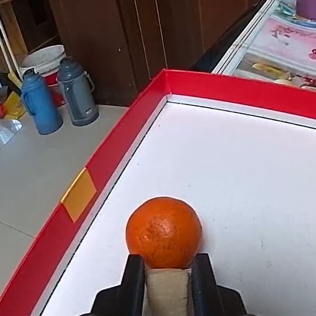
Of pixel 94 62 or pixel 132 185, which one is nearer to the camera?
pixel 132 185

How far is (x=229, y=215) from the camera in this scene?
0.16m

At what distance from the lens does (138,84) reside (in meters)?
1.54

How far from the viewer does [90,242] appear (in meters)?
0.15

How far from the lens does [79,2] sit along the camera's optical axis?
1.30m

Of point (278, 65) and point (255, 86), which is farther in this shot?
point (278, 65)

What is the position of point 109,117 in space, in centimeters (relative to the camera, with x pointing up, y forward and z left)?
(21.9, 162.8, 25.9)

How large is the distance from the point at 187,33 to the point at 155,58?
0.686 feet

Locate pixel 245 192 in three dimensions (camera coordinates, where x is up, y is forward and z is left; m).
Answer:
(-0.019, 0.167, -0.049)

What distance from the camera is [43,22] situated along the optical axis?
1.78m

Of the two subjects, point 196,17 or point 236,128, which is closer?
point 236,128

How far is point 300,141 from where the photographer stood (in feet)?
0.64

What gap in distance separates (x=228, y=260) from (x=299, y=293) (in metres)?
0.04

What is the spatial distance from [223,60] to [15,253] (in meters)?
1.08

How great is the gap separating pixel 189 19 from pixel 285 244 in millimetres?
1378

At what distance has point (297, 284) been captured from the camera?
122mm

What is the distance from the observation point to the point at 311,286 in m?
0.12

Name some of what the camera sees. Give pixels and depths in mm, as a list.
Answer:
- red-rimmed white tray (89, 193): 160 mm
- beige fruit chunk (169, 300): 100 mm
